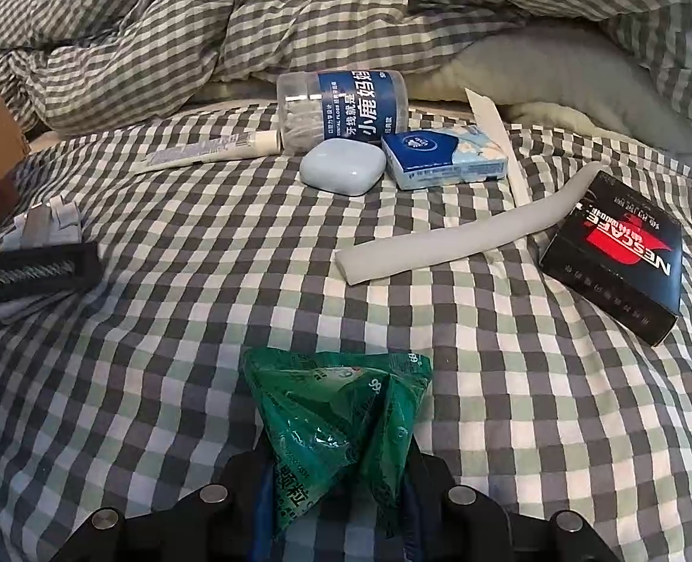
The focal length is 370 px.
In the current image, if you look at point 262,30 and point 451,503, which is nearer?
point 451,503

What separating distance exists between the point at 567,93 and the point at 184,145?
0.337 meters

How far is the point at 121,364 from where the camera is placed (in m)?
0.129

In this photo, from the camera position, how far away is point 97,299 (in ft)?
0.516

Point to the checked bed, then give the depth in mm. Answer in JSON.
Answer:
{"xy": [546, 408], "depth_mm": 113}

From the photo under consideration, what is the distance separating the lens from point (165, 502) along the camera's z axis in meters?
0.091

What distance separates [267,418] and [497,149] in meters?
0.210

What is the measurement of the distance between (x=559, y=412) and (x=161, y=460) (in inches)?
5.60

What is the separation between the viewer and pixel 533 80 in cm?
26.9

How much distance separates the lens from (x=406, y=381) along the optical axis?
99 millimetres

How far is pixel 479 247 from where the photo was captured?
171 millimetres

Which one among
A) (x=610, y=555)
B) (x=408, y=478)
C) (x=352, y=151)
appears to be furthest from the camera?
(x=352, y=151)

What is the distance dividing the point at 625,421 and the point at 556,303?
0.209 ft

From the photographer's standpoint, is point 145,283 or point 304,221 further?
point 304,221

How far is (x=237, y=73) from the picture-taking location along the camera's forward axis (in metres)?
0.345

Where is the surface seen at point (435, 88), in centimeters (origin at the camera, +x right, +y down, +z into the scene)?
(8.6, -18.9, 31.4)

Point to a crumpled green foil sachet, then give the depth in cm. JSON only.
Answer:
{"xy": [338, 420], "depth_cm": 9.4}

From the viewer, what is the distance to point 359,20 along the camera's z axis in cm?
26.5

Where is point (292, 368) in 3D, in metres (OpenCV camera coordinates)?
(-0.016, 0.026, 0.105)
